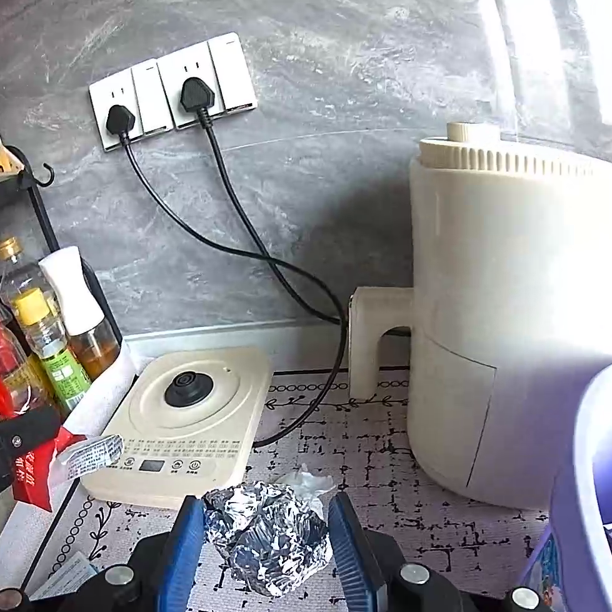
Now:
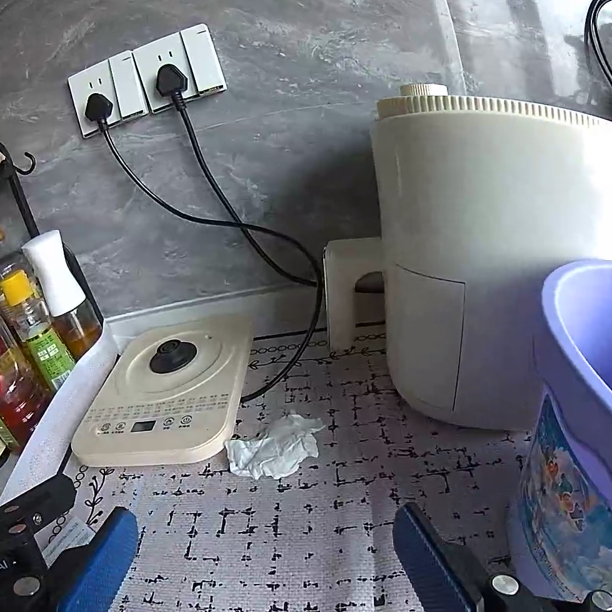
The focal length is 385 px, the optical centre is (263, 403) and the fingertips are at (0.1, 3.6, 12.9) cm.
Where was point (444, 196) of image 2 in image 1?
[485, 271]
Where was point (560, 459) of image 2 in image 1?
[555, 597]
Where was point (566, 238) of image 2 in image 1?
[611, 324]
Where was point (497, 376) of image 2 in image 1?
[517, 461]
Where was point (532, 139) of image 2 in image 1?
[584, 213]
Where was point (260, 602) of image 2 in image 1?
out of view
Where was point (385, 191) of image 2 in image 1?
[421, 250]
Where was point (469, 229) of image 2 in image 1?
[507, 307]
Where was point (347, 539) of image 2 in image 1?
[340, 611]
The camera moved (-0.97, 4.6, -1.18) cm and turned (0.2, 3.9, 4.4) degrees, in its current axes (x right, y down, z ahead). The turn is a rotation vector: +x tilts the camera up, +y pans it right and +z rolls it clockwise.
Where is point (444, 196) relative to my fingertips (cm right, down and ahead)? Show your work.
Same point in image 1: (485, 271)
Lens distortion: too large to triangulate
Depth by eye ~ 18.4 cm
Right of the camera ~ 10.7 cm
Down from the camera ~ -12.2 cm
Offset = (right, down, depth) - fingertips = (10.7, -12.2, 18.4) - (0.1, 3.6, 12.9) = (10.6, -15.8, 5.5) cm
Would the fingertips close on that exact spot? no
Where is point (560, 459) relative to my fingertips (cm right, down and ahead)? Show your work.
Same point in image 1: (555, 597)
Lens distortion: too large to triangulate
Depth by eye ~ 12.7 cm
Right of the camera ~ 12.7 cm
Down from the camera ~ 2.4 cm
Offset = (right, down, depth) - fingertips = (12.7, 2.4, 12.7) - (0.1, 3.6, 12.9) = (12.6, -1.2, -0.2) cm
Would the fingertips close on that exact spot? no
